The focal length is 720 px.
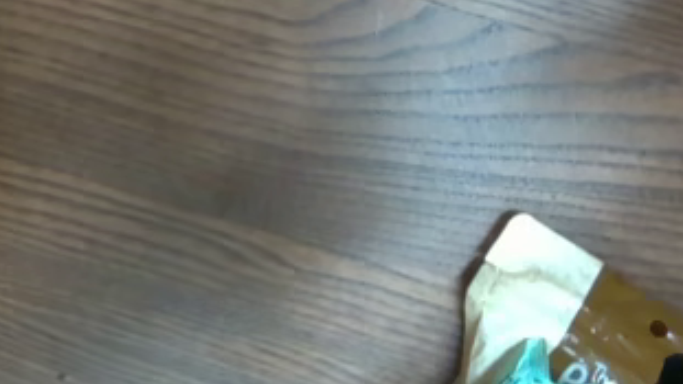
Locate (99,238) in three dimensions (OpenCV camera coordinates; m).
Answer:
(-0.115, 0.022, 0.336)

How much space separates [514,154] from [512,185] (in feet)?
0.05

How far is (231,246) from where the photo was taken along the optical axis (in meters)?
0.34

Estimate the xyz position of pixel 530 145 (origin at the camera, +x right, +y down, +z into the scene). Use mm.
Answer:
(86, -22, 332)

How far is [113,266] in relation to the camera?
1.112ft

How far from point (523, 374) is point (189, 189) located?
0.17 meters

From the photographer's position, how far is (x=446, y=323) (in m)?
0.35

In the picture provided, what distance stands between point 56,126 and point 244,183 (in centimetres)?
9.3

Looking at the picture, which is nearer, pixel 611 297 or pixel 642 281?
pixel 611 297

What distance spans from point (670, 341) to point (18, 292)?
0.30 meters

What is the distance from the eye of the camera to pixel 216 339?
34.6 cm

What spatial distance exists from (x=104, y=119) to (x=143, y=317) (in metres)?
0.10

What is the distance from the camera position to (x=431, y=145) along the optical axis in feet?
1.09

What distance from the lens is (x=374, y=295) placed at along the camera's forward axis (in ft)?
1.12

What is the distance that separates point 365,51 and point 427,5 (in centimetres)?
3.5

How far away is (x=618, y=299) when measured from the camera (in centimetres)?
32.1

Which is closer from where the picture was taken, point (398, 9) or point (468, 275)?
point (398, 9)

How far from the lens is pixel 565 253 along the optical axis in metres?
0.33

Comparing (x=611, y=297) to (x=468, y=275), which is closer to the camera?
(x=611, y=297)

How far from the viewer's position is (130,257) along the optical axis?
1.110 ft

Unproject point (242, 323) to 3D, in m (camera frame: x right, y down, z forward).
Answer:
(-0.048, 0.062, 0.344)
